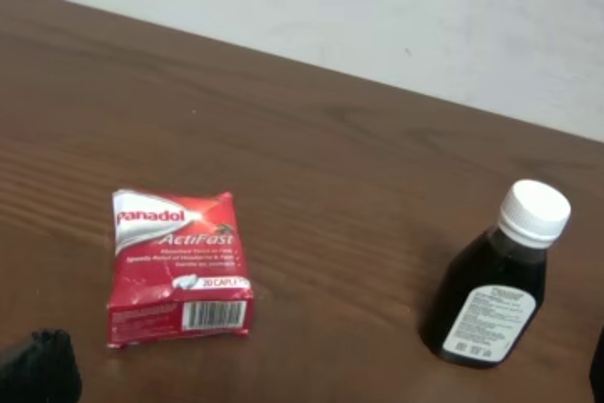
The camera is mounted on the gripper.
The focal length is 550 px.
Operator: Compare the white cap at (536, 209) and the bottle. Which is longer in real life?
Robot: The bottle.
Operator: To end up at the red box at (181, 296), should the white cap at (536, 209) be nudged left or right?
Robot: Left.
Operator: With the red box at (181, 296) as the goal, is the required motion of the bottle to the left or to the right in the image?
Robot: Left.
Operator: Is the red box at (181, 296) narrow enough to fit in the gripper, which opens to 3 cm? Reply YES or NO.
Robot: NO.
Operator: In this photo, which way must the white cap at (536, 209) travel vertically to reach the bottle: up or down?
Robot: Down.
